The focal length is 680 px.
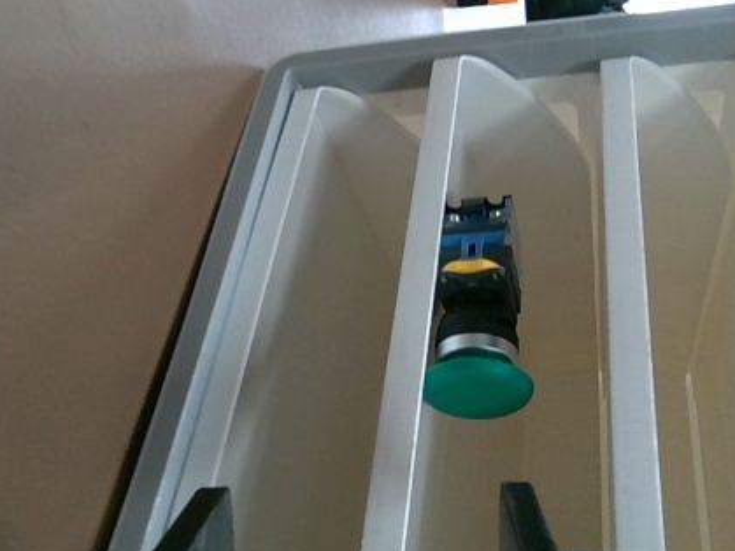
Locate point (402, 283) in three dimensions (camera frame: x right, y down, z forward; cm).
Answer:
(1.2, 0.3, 23.5)

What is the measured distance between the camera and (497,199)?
1.019 ft

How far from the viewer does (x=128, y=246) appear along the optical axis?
0.224 metres

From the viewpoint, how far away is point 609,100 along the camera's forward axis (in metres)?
0.255

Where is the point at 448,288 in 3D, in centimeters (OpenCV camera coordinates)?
(2.8, 0.5, 23.6)

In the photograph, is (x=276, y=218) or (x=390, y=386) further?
(x=276, y=218)

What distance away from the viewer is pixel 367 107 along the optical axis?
0.304 metres

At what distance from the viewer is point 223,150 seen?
27.9 centimetres

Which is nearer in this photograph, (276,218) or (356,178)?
(276,218)

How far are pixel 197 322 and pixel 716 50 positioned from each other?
0.740 feet

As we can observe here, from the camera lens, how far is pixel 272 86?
0.987 ft

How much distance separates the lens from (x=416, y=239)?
24.4cm

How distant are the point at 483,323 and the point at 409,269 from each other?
0.104 ft

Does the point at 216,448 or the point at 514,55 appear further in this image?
the point at 514,55

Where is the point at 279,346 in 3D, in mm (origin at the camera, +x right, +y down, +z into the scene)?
(-33, 27, 263)

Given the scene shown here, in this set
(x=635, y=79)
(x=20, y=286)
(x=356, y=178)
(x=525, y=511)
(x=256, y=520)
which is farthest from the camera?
(x=356, y=178)

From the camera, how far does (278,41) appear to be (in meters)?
0.323

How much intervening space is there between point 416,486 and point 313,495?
0.267 feet

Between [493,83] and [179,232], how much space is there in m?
0.143

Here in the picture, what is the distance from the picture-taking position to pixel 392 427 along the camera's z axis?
208 millimetres

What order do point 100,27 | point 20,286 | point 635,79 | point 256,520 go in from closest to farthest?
point 20,286, point 100,27, point 256,520, point 635,79

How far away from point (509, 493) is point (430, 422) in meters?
0.096

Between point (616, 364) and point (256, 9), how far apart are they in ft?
0.714
